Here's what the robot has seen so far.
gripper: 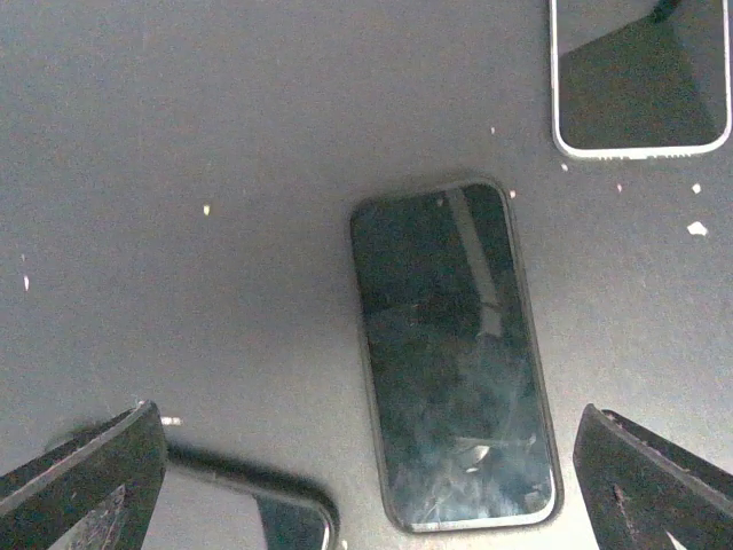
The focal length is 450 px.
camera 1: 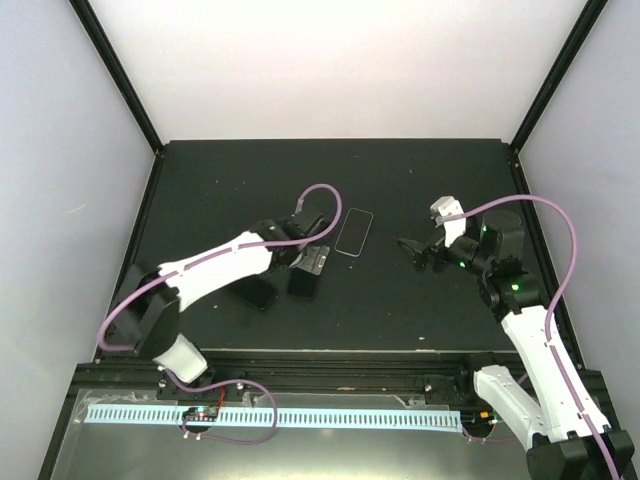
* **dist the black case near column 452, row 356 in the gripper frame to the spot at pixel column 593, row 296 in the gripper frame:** 68 mm
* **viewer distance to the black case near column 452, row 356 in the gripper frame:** 204 mm
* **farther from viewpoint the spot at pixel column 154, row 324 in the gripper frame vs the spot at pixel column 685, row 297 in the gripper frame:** the spot at pixel column 154, row 324 in the gripper frame
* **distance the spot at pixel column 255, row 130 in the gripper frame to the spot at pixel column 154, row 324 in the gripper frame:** 112 mm
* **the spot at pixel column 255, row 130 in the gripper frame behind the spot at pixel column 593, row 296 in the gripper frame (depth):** 32 mm
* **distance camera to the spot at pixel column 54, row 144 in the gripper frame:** 248 mm
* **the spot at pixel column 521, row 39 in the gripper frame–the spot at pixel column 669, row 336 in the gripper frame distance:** 151 mm
